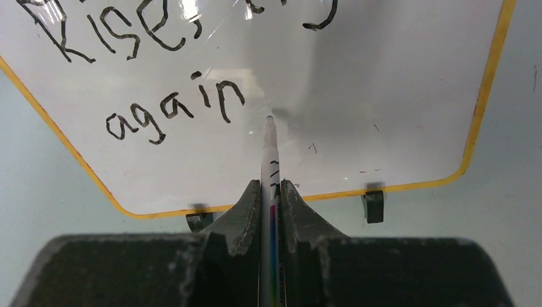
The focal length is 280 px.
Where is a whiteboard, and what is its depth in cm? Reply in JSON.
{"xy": [154, 79], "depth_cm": 17.4}
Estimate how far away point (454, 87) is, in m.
0.168
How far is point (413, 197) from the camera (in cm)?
23.8
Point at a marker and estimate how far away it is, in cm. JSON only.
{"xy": [271, 270], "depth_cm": 9.8}
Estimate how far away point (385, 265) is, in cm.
3.2
